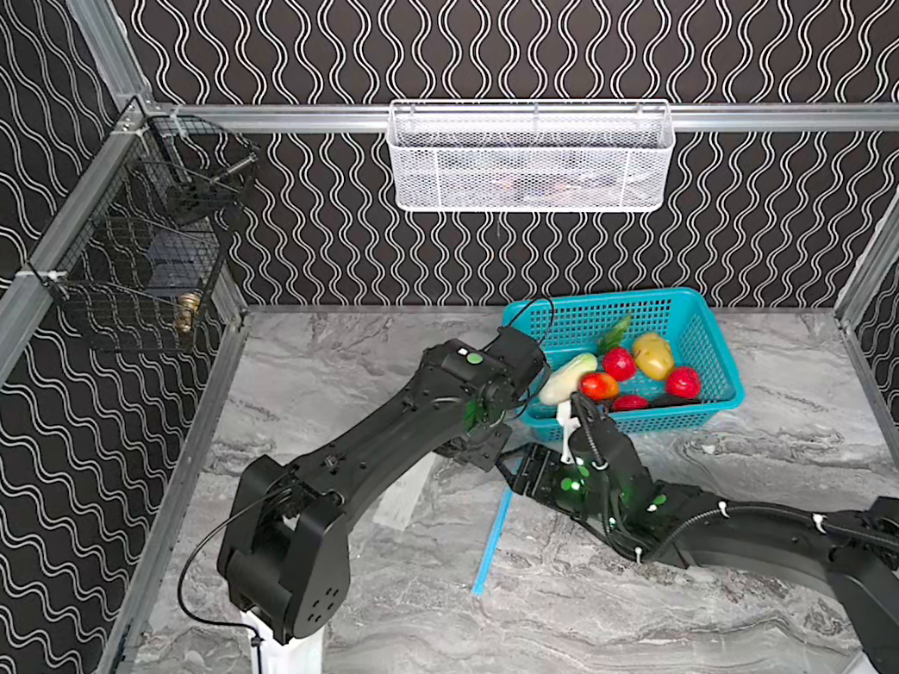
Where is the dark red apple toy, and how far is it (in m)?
(620, 365), 1.079 m
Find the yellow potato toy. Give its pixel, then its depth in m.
(652, 355), 1.103 m
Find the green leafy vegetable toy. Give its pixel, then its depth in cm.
(612, 340), 111.6 cm
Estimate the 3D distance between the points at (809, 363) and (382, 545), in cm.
80.9
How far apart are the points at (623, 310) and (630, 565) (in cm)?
43.8
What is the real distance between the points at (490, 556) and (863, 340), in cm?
84.7
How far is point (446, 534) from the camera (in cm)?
94.8
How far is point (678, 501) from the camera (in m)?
0.663
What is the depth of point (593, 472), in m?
0.679
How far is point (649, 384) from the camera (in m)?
1.118
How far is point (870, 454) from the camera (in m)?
1.031
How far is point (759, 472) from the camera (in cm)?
101.1
